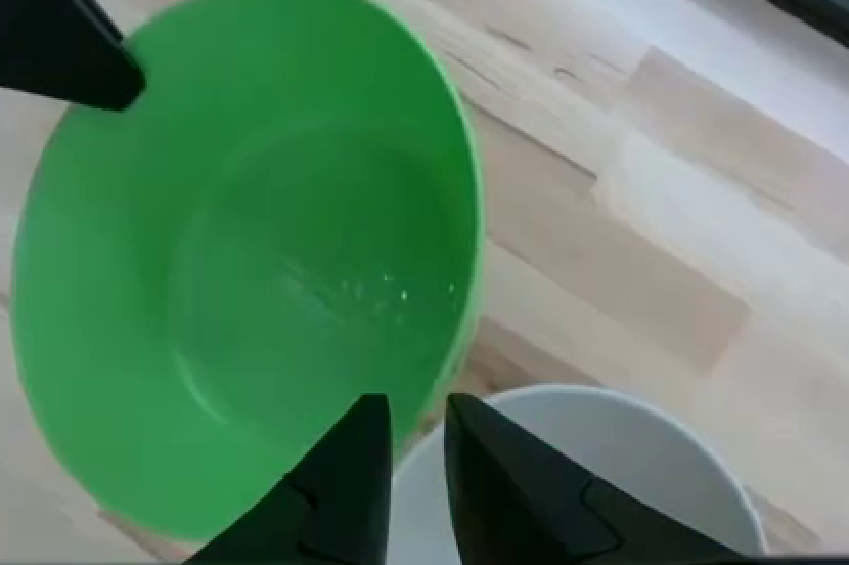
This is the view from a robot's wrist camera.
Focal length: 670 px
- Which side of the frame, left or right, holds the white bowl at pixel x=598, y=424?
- right
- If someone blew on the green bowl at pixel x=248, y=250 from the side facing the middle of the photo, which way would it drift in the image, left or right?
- left
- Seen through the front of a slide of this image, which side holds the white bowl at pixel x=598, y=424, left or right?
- right
